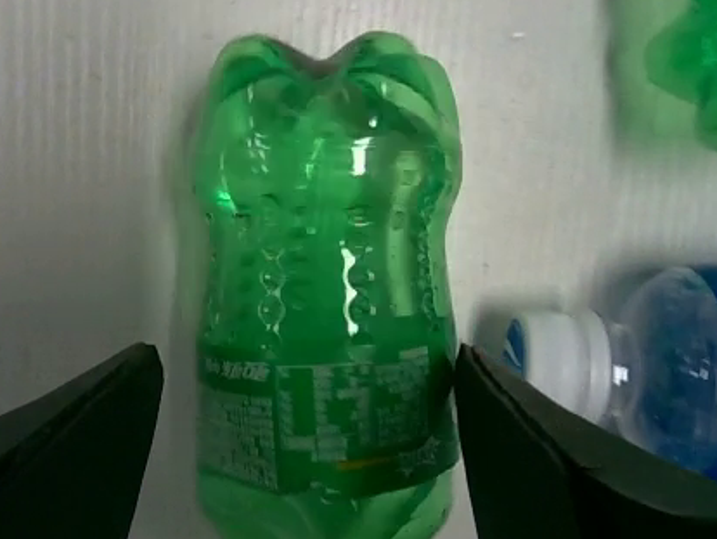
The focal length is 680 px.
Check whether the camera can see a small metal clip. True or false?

false

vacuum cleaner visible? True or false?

false

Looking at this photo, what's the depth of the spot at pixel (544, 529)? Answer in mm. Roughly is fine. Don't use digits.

eighty-eight millimetres

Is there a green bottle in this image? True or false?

true

